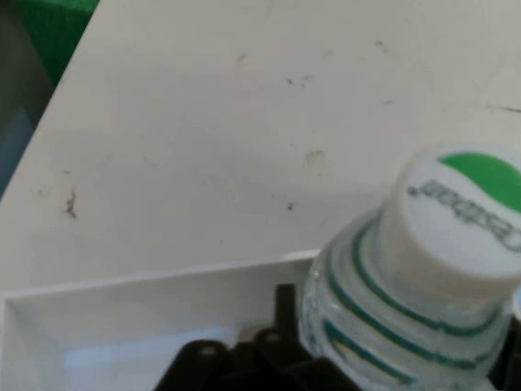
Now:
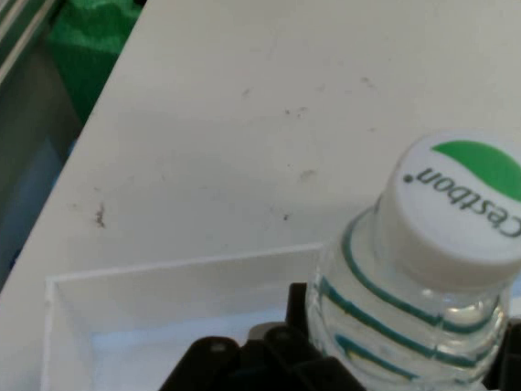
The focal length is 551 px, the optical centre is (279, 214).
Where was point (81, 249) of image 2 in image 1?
[48, 245]
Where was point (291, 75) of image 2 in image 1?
[293, 38]
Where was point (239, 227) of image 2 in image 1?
[235, 219]
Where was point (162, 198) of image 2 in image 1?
[144, 183]
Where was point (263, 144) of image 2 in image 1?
[262, 120]
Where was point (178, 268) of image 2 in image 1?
[163, 280]
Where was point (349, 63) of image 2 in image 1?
[360, 24]
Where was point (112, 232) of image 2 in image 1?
[85, 224]
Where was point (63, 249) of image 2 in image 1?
[26, 245]
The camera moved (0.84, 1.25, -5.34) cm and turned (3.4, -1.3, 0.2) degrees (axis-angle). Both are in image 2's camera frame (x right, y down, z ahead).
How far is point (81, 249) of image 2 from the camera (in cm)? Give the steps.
Same point in image 1: (48, 245)
Lens distortion: small
With the camera's turn undone = (48, 245) rotated by (-3.4, 1.3, -0.2) degrees = (62, 278)
Shift in y = 278 - 249 = 29 px
Pixels from centre = 278 - 214 = 64 px
Depth = (focal length * move down - pixels from centre * move ahead) / shift = (551 * 1.25 - 64 * (-5.34)) / 29 = (688.75 - (-341.76)) / 29 = 1030.51 / 29 = 35.5 cm
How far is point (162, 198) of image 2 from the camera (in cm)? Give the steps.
Same point in image 1: (144, 183)
Lens distortion: small
With the camera's turn undone = (144, 183) rotated by (-3.4, 1.3, -0.2) degrees = (157, 216)
Shift in y = 216 - 198 = 18 px
Pixels from centre = 216 - 214 = 2 px
Depth = (focal length * move down - pixels from centre * move ahead) / shift = (551 * 1.25 - 2 * (-5.34)) / 18 = (688.75 - (-10.68)) / 18 = 699.43 / 18 = 38.9 cm
